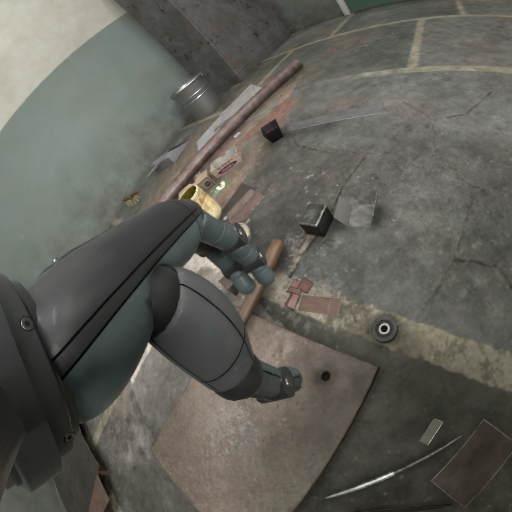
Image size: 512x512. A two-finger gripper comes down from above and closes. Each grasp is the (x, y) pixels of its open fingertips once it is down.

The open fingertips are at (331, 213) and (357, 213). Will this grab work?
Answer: No

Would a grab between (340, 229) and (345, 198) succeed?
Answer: Yes

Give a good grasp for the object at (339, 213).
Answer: [[342, 227], [347, 199]]

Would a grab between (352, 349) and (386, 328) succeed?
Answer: No

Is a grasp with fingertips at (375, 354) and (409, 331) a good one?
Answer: No

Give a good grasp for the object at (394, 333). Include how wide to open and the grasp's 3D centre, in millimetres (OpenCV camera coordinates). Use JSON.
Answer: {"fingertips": [[368, 341], [402, 319]], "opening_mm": 63, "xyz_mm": [198, 114, 356]}

